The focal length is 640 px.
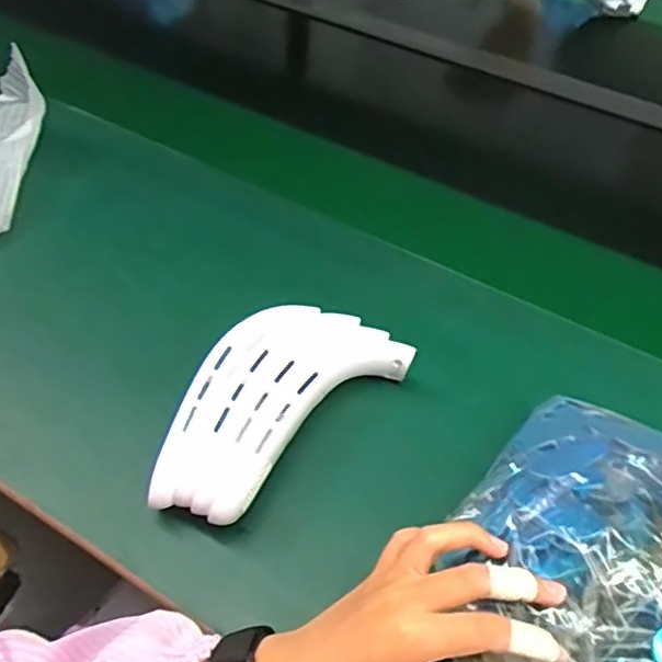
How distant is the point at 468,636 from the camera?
305mm

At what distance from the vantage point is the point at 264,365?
1.591ft

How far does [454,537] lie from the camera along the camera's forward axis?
0.338 metres

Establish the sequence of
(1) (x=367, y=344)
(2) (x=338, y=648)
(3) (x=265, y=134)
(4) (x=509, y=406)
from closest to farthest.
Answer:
1. (2) (x=338, y=648)
2. (1) (x=367, y=344)
3. (4) (x=509, y=406)
4. (3) (x=265, y=134)

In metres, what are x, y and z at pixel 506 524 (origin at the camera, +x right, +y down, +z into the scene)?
(0.096, 0.105, 0.346)

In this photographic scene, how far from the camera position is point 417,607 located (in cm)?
32.0

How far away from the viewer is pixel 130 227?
0.634 m

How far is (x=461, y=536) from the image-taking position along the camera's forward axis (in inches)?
13.33

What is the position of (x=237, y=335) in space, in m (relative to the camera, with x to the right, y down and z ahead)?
(-0.073, 0.004, 0.499)

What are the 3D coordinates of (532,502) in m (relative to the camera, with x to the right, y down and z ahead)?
(0.113, 0.096, 0.357)

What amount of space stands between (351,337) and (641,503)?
23.9 centimetres

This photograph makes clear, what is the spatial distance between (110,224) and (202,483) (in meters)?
0.324

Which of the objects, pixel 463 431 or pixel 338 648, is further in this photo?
pixel 463 431

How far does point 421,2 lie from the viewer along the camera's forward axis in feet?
3.886

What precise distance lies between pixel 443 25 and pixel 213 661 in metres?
1.260

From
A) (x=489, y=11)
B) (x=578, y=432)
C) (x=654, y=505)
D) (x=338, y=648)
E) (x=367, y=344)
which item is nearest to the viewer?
(x=338, y=648)

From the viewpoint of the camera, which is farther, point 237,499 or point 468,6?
point 468,6

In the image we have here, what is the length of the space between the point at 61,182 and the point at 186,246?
0.543 ft

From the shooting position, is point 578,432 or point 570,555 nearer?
point 570,555

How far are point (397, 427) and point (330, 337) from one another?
0.096 meters

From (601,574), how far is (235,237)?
43.2 cm

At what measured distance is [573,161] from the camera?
6.631 ft

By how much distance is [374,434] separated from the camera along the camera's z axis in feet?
1.727
